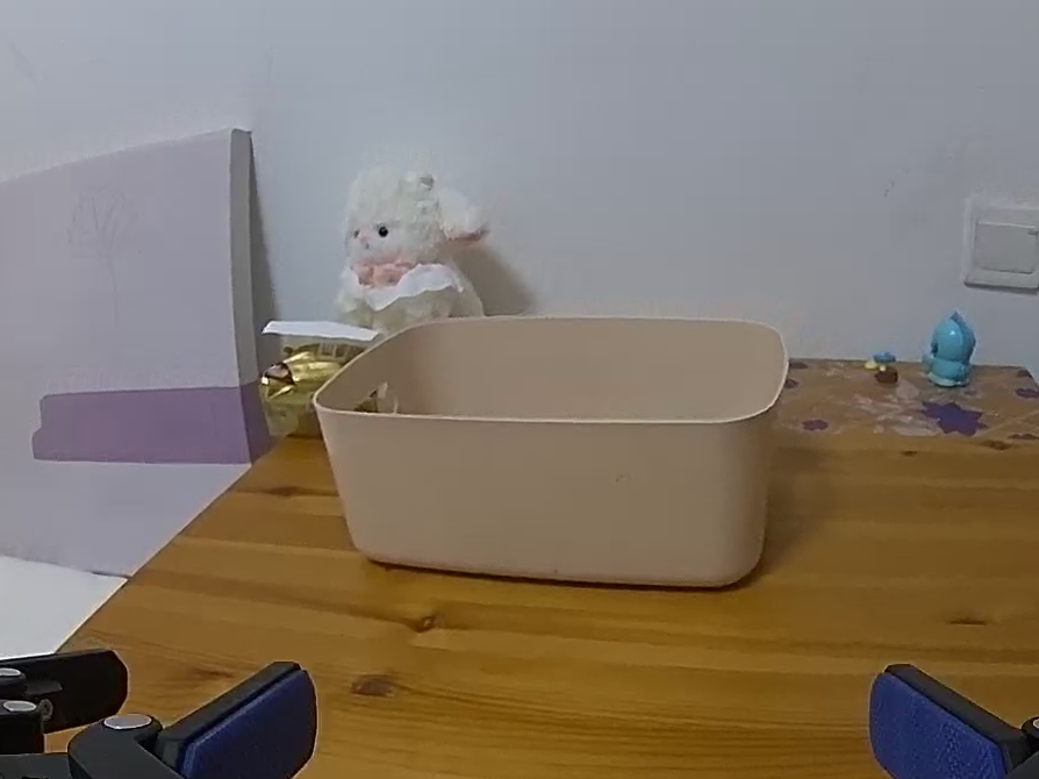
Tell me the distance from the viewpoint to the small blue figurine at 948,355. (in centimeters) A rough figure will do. 80
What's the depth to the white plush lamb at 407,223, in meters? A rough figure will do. 0.81
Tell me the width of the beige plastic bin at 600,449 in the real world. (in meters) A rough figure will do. 0.27
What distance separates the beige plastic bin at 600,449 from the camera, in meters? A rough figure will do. 0.48
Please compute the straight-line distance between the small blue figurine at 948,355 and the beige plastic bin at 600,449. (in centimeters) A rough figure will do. 48
